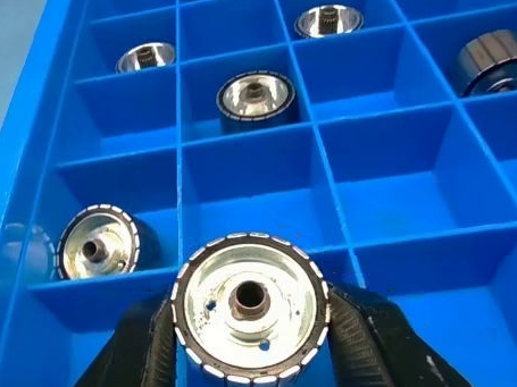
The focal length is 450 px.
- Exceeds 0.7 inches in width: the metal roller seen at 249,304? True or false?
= True
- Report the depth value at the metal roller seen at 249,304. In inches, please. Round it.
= 4
